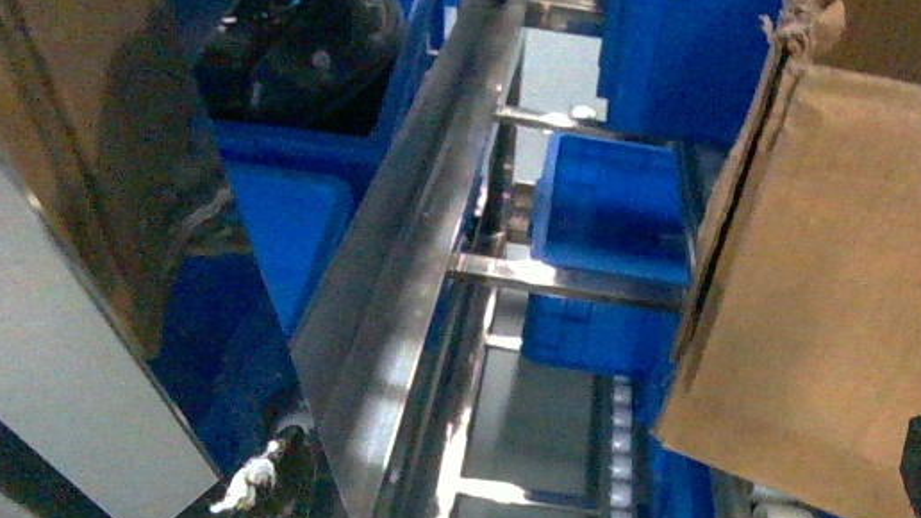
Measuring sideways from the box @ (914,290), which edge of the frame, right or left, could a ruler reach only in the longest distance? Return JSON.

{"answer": "left"}

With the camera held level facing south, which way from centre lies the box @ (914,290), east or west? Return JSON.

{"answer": "west"}

